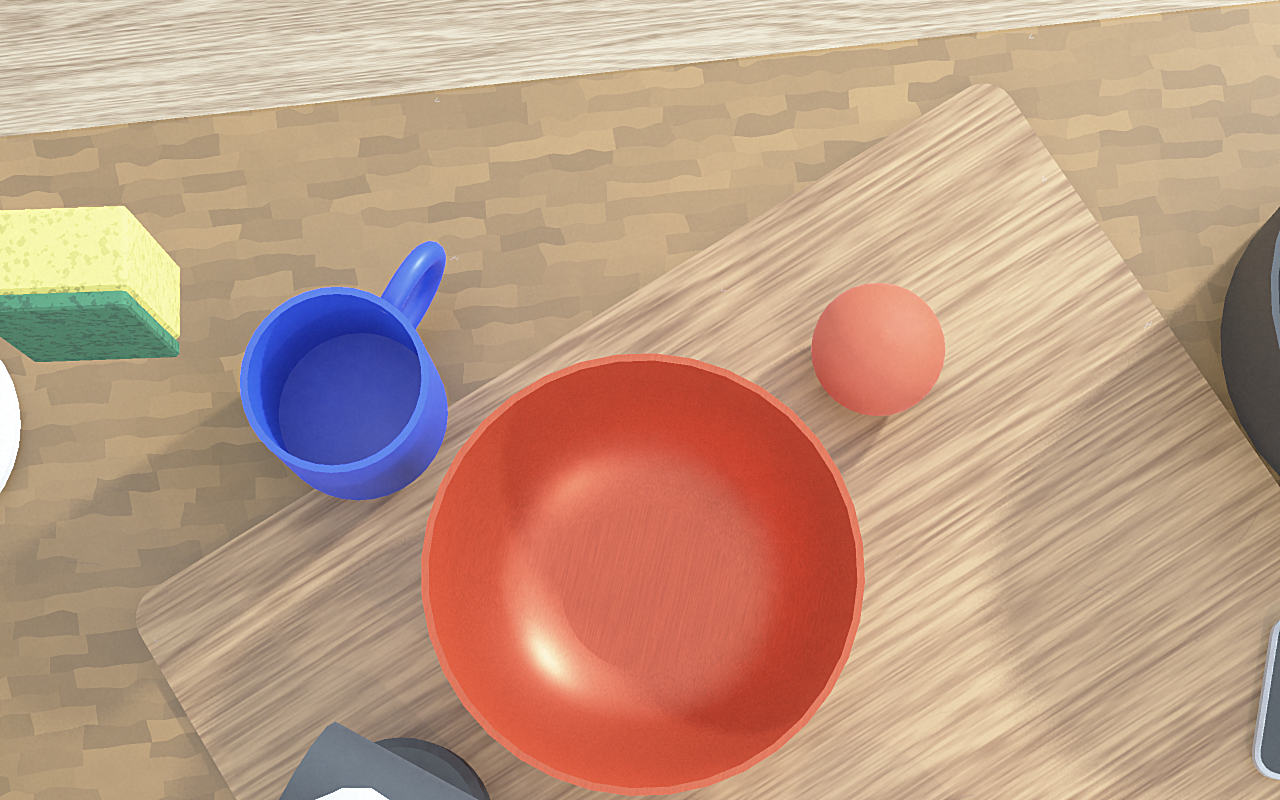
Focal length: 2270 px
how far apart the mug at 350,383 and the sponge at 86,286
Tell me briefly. ~0.219 meters
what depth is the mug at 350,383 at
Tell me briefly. It's roughly 0.990 meters from the lens.
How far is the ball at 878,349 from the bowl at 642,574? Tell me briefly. About 0.141 meters, straight-line.
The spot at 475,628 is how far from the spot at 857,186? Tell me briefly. Looks like 0.260 meters.
